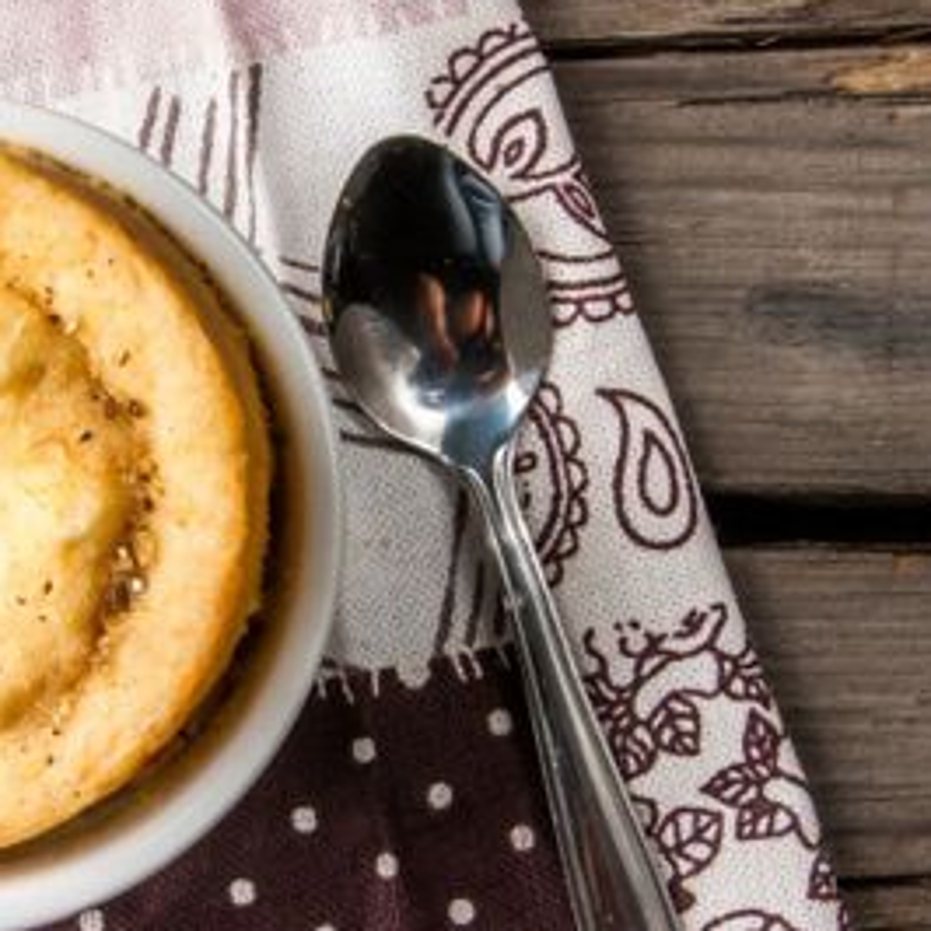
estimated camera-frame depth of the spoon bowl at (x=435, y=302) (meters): 0.46
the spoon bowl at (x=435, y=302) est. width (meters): 0.03
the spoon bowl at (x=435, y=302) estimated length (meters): 0.04
